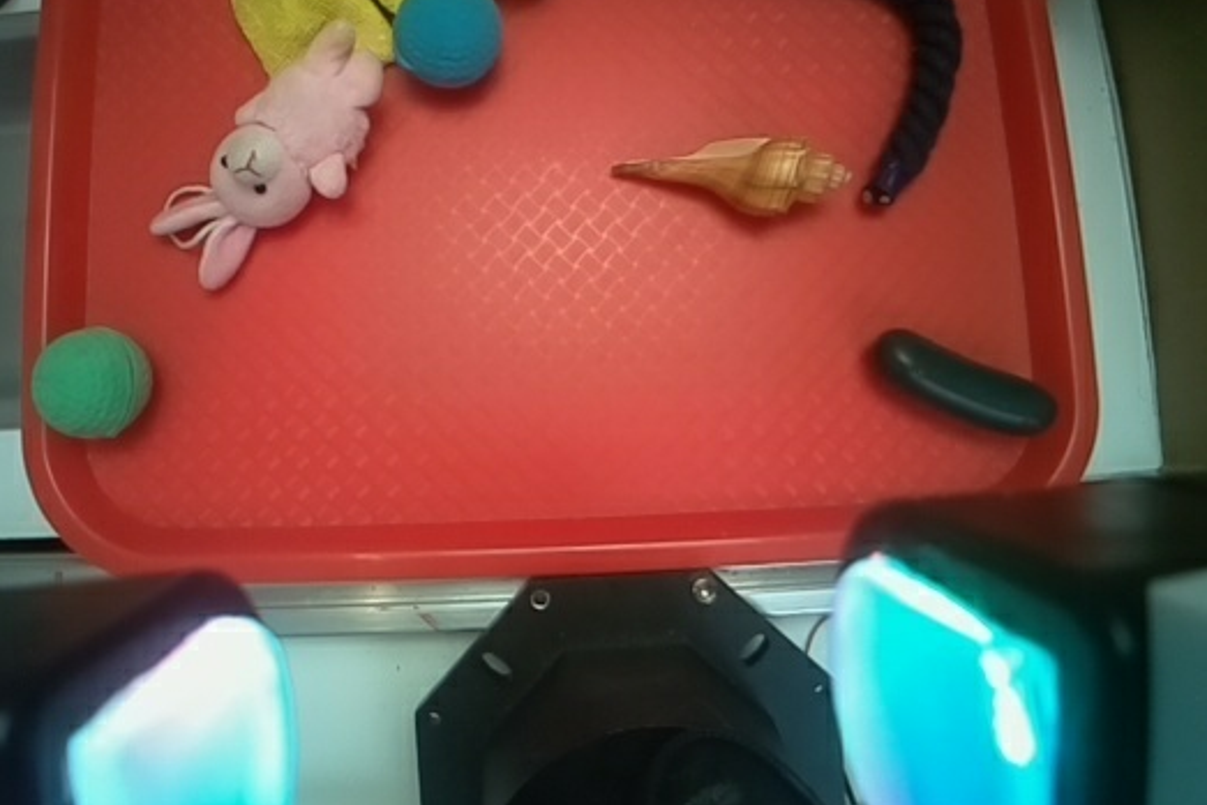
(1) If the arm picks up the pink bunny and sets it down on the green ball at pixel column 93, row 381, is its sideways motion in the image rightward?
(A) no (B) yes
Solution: (A) no
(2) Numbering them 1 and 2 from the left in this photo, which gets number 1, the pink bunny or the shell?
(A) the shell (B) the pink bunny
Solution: (B) the pink bunny
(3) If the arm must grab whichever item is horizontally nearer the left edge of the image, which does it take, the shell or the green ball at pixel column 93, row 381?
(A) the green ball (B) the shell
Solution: (A) the green ball
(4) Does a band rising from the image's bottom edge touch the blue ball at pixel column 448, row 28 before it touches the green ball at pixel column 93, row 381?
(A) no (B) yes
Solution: (A) no
